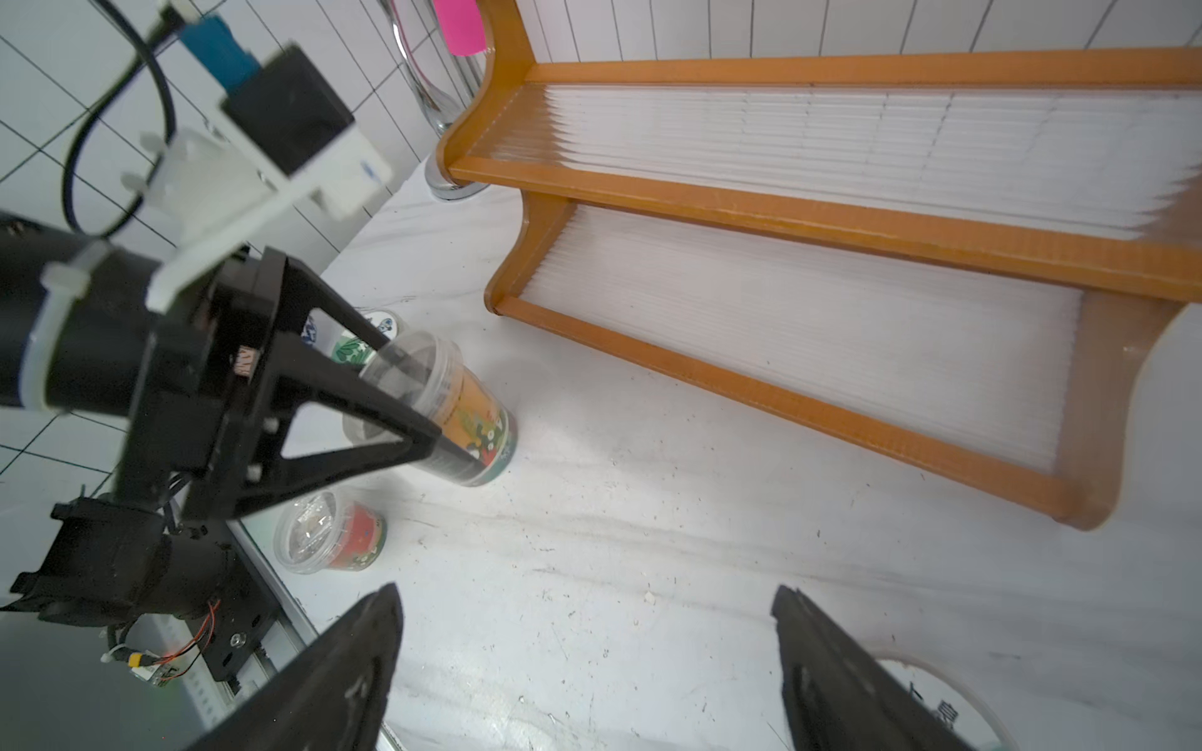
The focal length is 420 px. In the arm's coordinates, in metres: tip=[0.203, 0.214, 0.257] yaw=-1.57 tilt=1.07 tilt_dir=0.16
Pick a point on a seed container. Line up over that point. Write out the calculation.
Seed container: at (471, 405)
Where the gripper would land: (682, 655)
Gap right in the picture ≈ -0.132 m
Gap up in the picture ≈ 0.150 m
Picture right, in the arm's axes = (cos(yaw), sin(yaw)) = (cos(-1.57), sin(-1.57)) = (0.001, -1.000)
Picture up, in the arm's axes = (-sin(yaw), cos(yaw)) = (1.000, 0.001)
Move = gap right × picture right + gap up × picture up = -0.132 × (0.001, -1.000) + 0.150 × (1.000, 0.001) = (0.150, 0.132) m
New position = tip + move = (0.203, 0.214) + (0.150, 0.132) = (0.353, 0.346) m
Distance to move = √(0.150² + 0.132²) = 0.200 m
Lined up before the move (within 0.02 m)? 0.200 ≥ 0.02, so no
